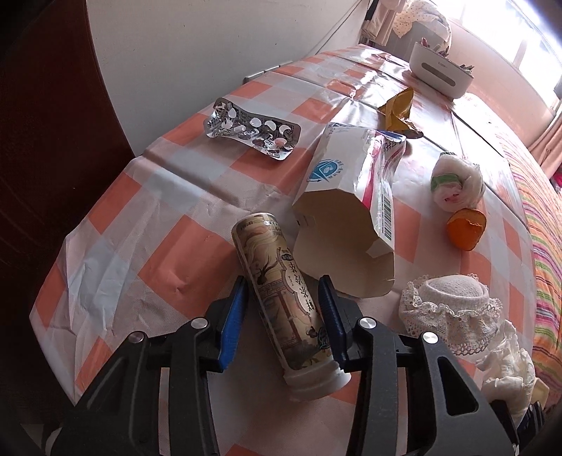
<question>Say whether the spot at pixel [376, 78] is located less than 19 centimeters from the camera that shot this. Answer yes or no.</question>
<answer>no</answer>
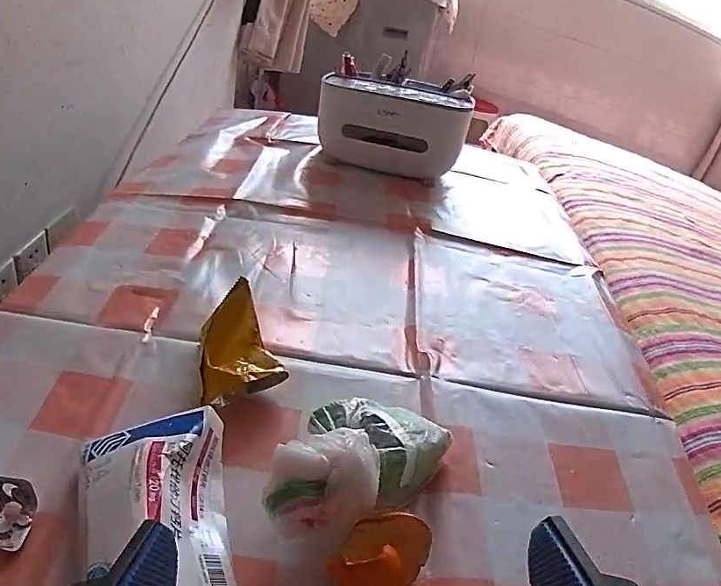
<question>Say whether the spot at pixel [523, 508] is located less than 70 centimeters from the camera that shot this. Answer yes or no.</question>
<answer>yes</answer>
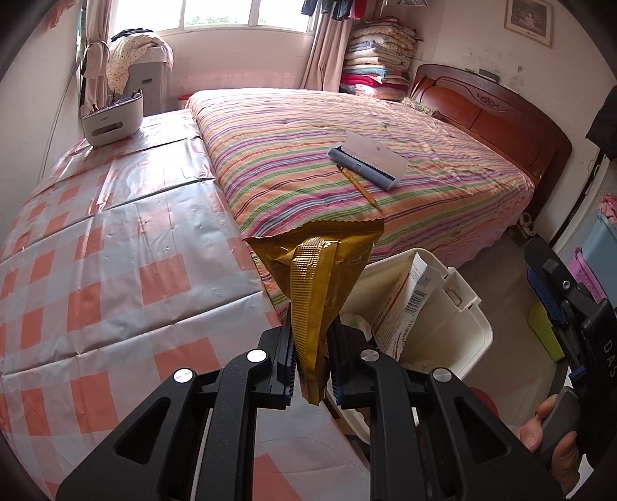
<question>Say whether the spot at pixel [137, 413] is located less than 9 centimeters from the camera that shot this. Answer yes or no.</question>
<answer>yes</answer>
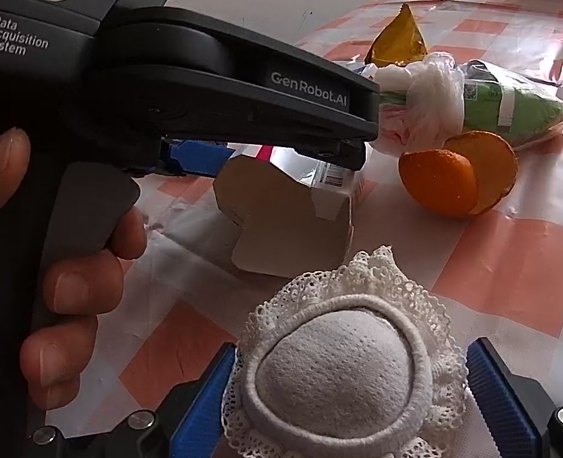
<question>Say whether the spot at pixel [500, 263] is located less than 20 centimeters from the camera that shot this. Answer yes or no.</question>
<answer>yes</answer>
